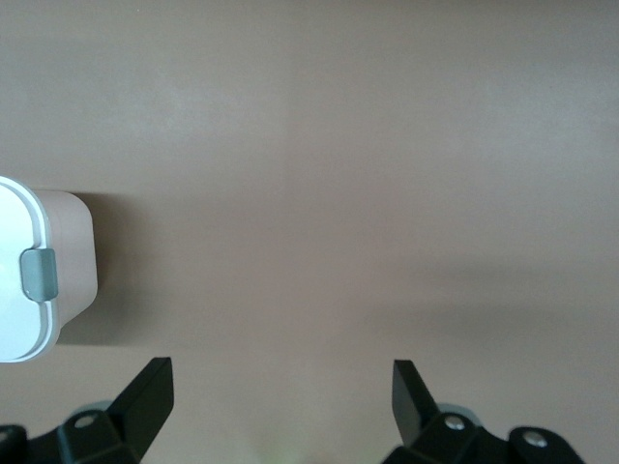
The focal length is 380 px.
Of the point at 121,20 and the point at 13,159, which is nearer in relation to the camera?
the point at 121,20

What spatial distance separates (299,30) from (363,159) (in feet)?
0.68

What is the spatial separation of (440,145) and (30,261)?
0.54 meters

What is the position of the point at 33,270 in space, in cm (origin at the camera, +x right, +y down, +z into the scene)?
(-28.6, 3.8, 38.1)

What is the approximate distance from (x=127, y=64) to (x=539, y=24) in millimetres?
602

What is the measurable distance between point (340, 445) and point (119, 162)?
0.60m

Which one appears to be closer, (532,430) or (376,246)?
(532,430)

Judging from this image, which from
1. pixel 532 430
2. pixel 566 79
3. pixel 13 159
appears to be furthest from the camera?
pixel 13 159

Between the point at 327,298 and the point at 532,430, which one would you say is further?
the point at 327,298

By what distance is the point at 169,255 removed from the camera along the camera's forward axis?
1.977 feet

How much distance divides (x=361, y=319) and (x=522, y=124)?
15.24 inches

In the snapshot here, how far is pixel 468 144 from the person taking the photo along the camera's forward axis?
1.836 feet

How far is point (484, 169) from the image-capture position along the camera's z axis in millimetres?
565

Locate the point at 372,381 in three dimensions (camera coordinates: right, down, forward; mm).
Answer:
(103, 250, 630)

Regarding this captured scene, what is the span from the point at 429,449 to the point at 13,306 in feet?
1.68

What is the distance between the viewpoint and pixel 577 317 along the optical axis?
23.63 inches

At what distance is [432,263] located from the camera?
59.2cm

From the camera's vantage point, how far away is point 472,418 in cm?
63.5

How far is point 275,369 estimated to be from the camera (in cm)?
63.2

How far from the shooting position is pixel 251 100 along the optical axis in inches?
21.93

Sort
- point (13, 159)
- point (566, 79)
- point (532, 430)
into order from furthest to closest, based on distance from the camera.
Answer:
1. point (13, 159)
2. point (566, 79)
3. point (532, 430)

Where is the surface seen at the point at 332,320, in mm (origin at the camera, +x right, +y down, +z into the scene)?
(33, 143, 614)

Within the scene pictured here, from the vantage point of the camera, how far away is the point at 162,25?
0.54 metres
